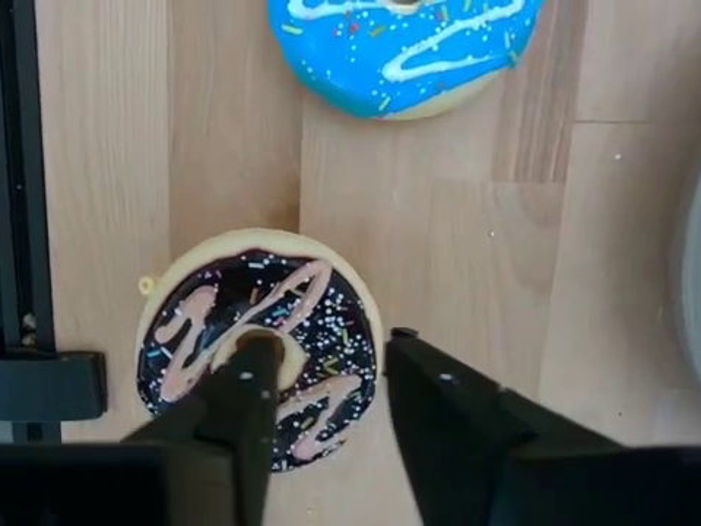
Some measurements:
camera range to the black frame rail @ 8,219 ... 6.7 in
camera range to the brown sprinkled donut @ 330,339 ... 5.8 in
sideways and up-down gripper shift to the black frame rail @ 8,219 ... 4.4 in left, 0.4 in up
